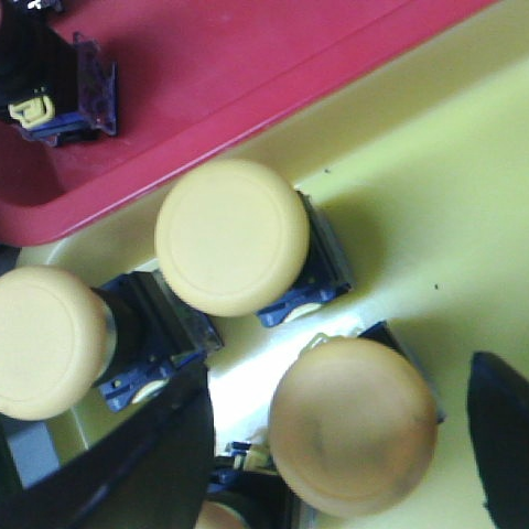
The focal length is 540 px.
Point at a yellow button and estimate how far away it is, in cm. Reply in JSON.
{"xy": [233, 226], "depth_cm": 13.1}
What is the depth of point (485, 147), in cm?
19.9
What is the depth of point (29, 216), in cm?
19.5
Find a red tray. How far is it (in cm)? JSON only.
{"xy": [213, 71], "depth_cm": 22.2}
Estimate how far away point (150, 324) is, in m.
0.17
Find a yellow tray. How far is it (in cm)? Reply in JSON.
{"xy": [499, 181], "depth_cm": 19.7}
